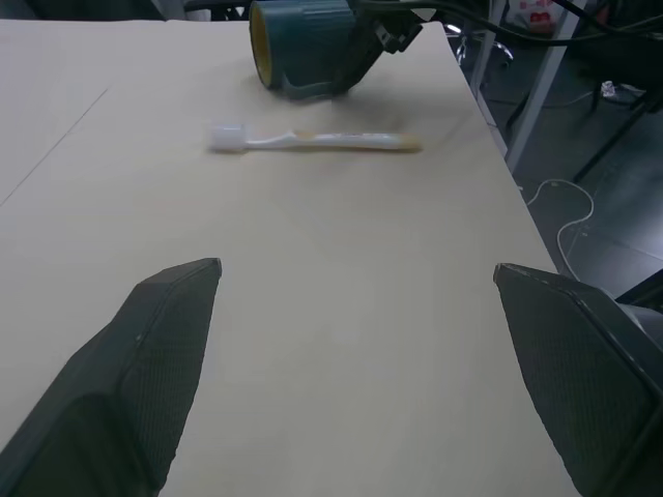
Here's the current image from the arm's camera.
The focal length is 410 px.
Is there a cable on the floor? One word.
Yes
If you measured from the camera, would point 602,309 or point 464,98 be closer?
point 602,309
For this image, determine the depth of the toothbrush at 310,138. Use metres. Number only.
0.357
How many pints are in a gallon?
Eight pints
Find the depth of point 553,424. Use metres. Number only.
0.077
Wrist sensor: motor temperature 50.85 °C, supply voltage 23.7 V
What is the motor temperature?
The motor temperature is 50.85 °C.
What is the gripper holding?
The gripper isn't holding anything; its fingers are open and empty.
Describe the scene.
A pale tabletop is seen between two dark gripper fingers. Towards the far edge are a white toothbrush and a dark teal mug tipped on its side, with a dark mechanical part and black cables next to the mug. A grey floor with a loose white cable is visible to the right.
